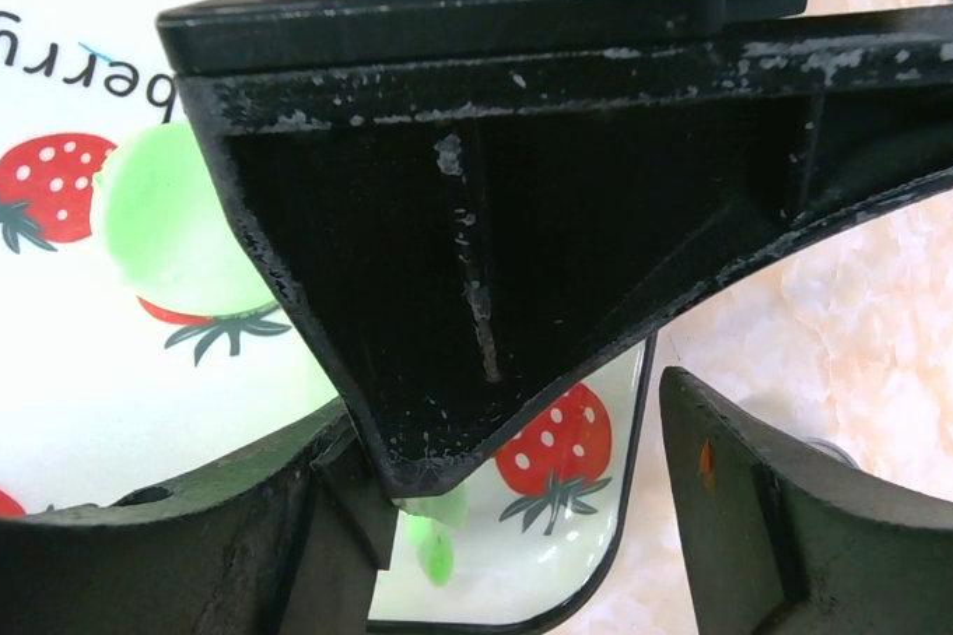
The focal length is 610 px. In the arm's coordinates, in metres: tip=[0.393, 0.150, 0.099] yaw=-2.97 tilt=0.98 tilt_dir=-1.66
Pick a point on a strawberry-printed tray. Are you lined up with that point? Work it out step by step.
Strawberry-printed tray: at (118, 386)
Where the gripper would land if it went straight down: (458, 371)
Offset right in the picture ≈ -0.106 m
Offset up in the picture ≈ -0.004 m
Picture right, in the arm's axes = (cos(yaw), sin(yaw)) = (cos(-2.97), sin(-2.97)) = (-0.985, -0.171)
Picture up, in the arm's axes = (-sin(yaw), cos(yaw)) = (0.171, -0.985)
Move = offset right × picture right + offset up × picture up = -0.106 × (-0.985, -0.171) + (-0.004) × (0.171, -0.985) = (0.104, 0.022) m
Target = tip + move = (0.393, 0.150) + (0.104, 0.022) = (0.497, 0.172) m
Distance to move = √(0.104² + 0.022²) = 0.106 m
Lined up (within 0.02 m)? 0.106 ≥ 0.02, so no
